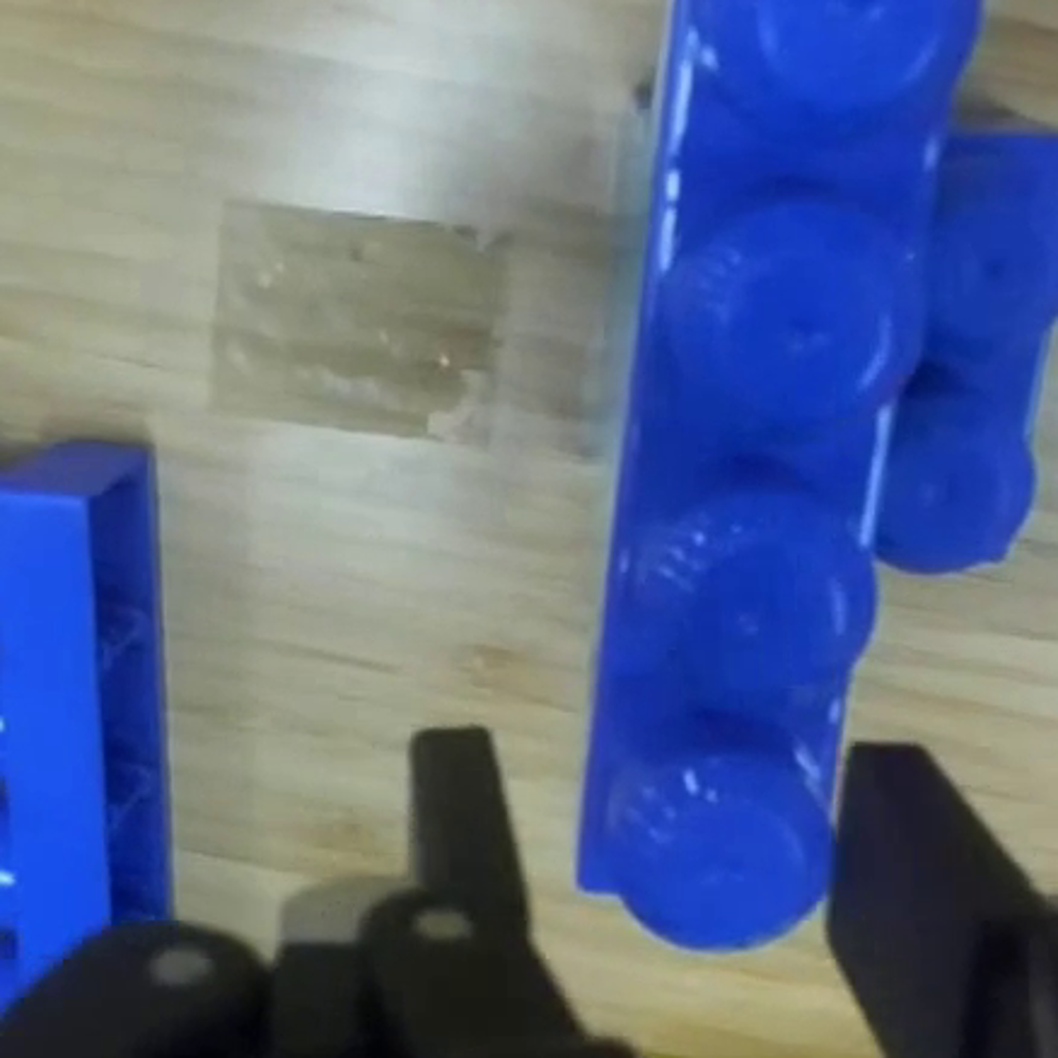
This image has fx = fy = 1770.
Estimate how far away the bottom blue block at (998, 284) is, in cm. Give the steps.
Physical size ≈ 6.1 cm
Endpoints: (942, 570), (1030, 129)
Apparent size = sqrt((1030 - 942)^2 + (570 - 129)^2) = 450 px
Depth = focal length * physical size / apparent size = 1770 * 6.1 / 450 = 24.0 cm
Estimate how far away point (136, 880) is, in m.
0.344
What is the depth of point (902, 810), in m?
0.156
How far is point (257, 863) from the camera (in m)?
0.351
